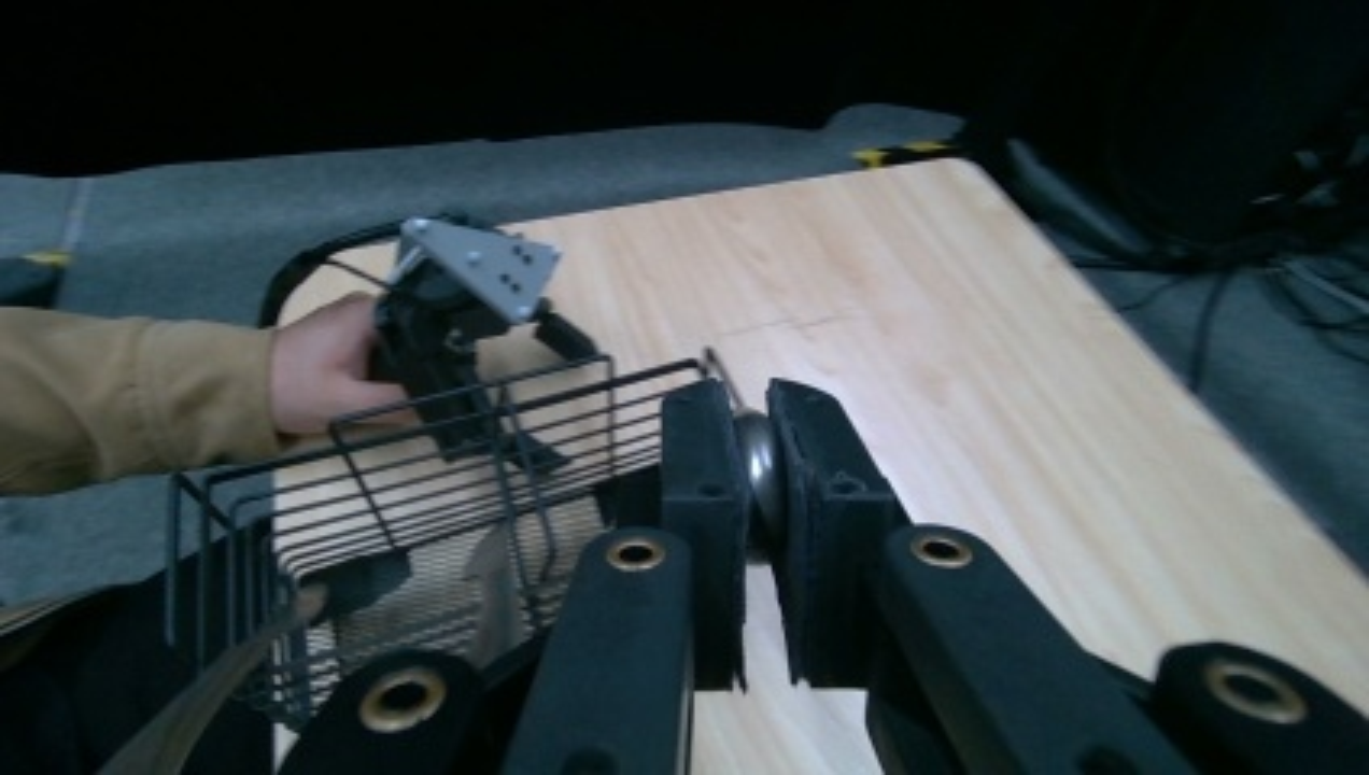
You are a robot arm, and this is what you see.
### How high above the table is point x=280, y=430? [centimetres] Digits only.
3

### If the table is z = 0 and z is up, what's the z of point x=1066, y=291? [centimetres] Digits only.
0

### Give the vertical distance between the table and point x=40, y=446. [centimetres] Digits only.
5

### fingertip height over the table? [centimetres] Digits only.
28

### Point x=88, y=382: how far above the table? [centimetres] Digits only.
7

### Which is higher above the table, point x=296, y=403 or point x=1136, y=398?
point x=296, y=403

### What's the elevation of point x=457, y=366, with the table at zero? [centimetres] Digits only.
7

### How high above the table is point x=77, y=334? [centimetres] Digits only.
8

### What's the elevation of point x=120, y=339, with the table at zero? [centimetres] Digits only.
7

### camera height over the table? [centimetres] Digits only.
37

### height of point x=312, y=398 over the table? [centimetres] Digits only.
5

